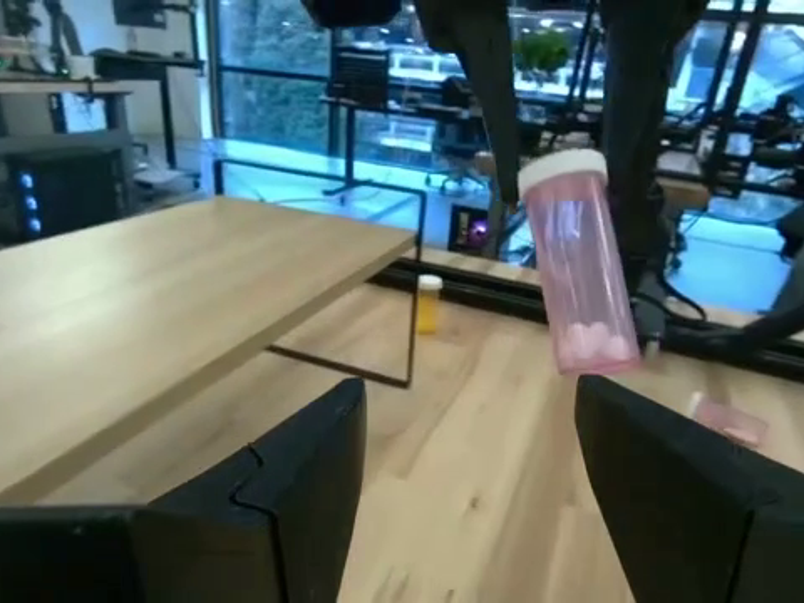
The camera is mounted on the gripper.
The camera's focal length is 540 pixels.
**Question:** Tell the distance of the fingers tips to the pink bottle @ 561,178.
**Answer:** 76 mm

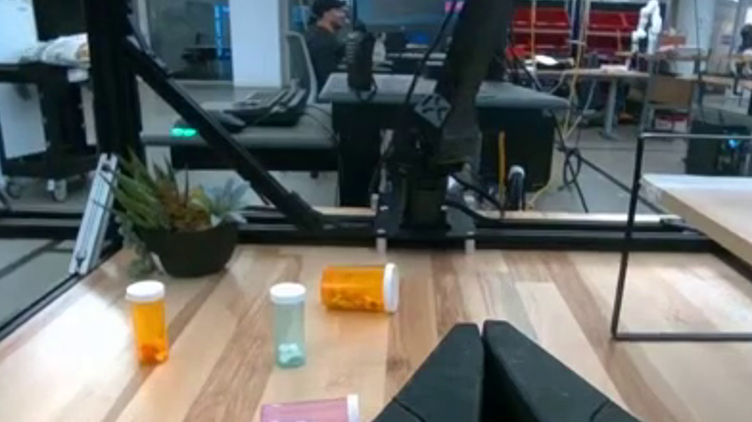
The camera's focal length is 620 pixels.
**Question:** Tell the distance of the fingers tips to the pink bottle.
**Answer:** 346 mm

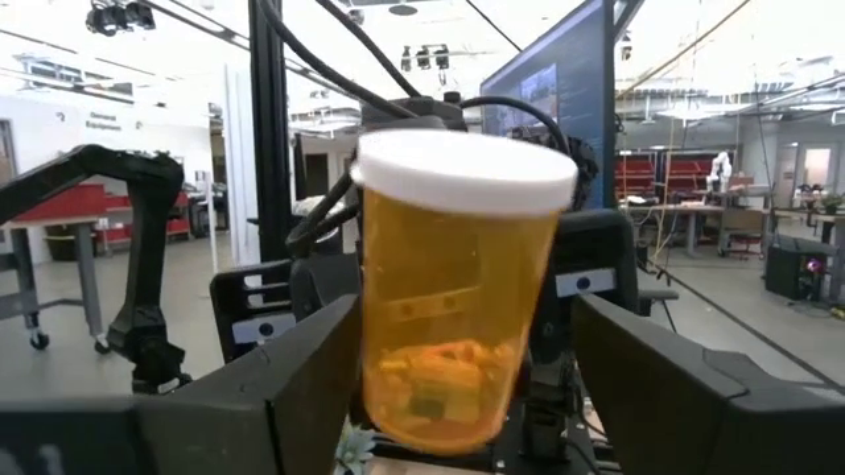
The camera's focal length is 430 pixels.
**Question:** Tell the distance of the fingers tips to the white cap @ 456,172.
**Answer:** 43 mm

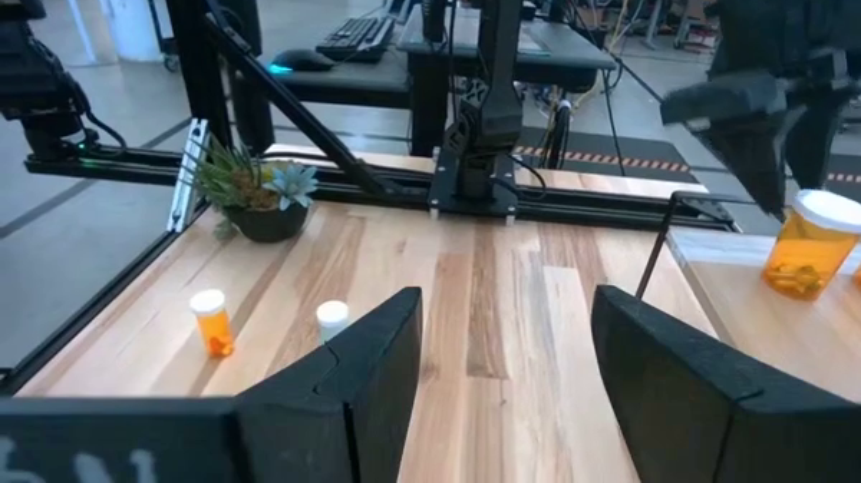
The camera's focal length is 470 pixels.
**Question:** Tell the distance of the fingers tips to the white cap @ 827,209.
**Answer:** 298 mm

